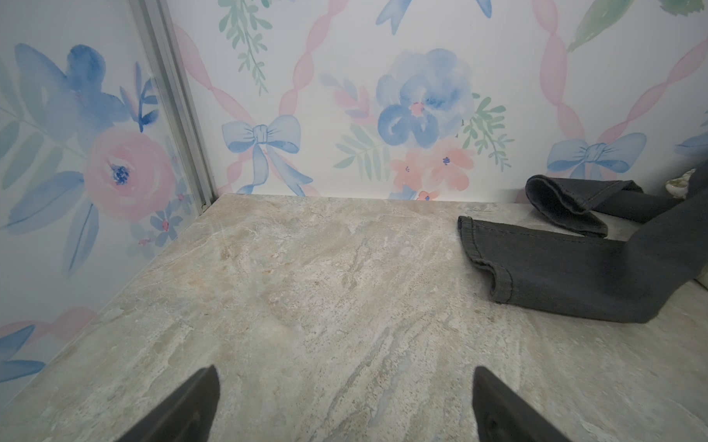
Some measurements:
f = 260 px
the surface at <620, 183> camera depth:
17 in
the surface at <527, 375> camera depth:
9 in
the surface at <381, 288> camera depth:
12 in
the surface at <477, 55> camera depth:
16 in
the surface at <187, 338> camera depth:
9 in
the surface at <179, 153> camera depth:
18 in
